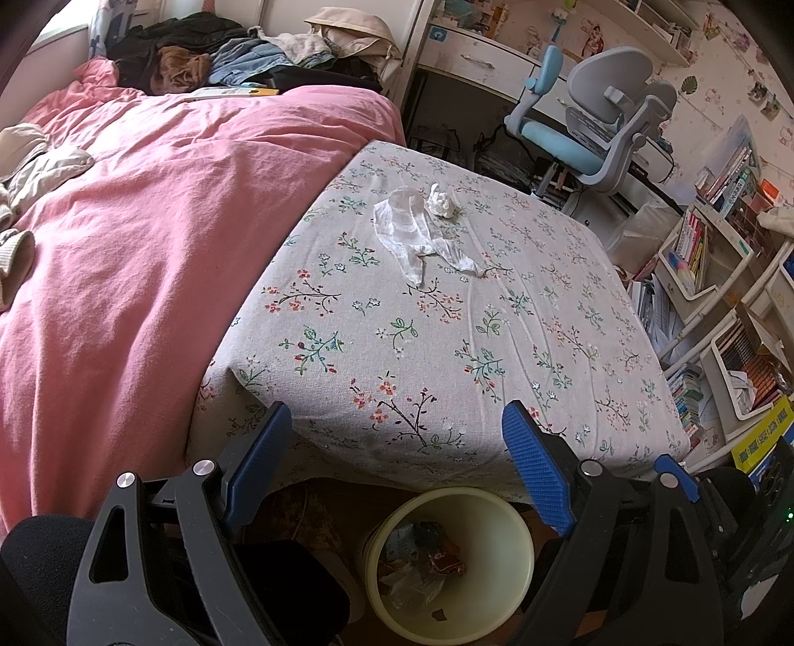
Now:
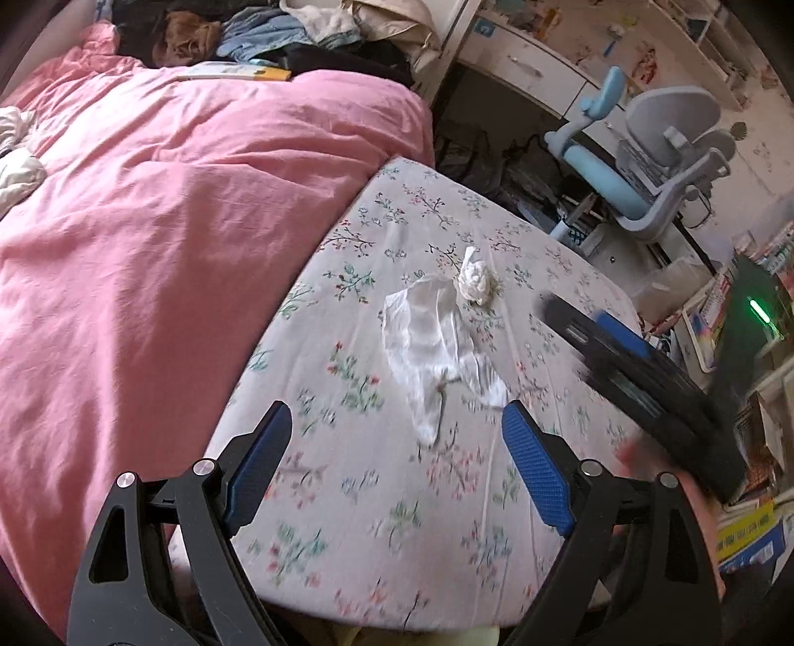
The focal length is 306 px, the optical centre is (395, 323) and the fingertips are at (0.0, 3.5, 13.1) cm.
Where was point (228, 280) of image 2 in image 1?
[266, 199]
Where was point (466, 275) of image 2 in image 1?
[433, 199]
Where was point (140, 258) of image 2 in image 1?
[206, 182]
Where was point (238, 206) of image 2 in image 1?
[267, 162]
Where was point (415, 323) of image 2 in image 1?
[396, 218]
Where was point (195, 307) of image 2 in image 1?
[246, 208]
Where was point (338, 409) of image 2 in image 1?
[347, 263]
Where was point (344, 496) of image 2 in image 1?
[354, 311]
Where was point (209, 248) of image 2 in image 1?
[251, 181]
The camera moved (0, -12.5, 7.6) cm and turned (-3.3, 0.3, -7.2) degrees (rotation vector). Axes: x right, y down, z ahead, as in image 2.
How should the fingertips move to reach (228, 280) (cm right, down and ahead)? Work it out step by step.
In image 1: (266, 199)
Lens distortion: too large to triangulate
Depth ~ 18.2 cm
Right of the camera ~ -11.2 cm
Down from the camera ~ -2.9 cm
From the fingertips = (right, down, depth) - fingertips = (-11.2, -2.9, 18.2) - (0.0, 3.5, 13.1) = (-11.2, -6.4, 5.1) cm
If I closed now, would that point be between the fingertips? no
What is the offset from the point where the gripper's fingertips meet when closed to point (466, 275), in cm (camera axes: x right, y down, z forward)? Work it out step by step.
In image 1: (433, 199)
Lens distortion: too large to triangulate
Depth ~ 28.0 cm
Right of the camera ~ 6.7 cm
Down from the camera ~ -4.5 cm
From the fingertips = (right, down, depth) - fingertips = (6.7, -4.5, 28.0) - (0.0, 3.5, 13.1) = (6.7, -8.0, 14.9) cm
If I closed now, would that point be between the fingertips? no
